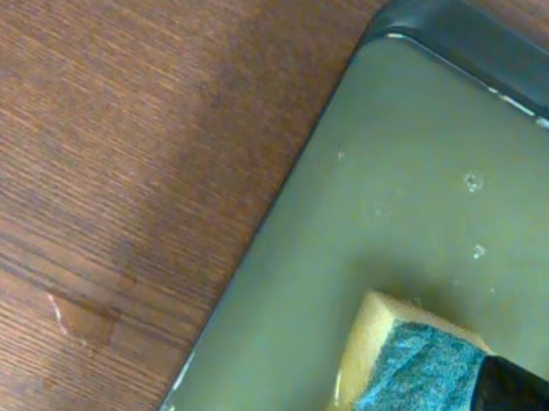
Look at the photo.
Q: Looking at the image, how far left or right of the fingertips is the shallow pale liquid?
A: right by 0.101 m
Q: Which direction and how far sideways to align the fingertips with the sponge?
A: right by 0.076 m
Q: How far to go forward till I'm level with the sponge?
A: 0.086 m
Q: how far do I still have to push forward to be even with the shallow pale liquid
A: 0.134 m
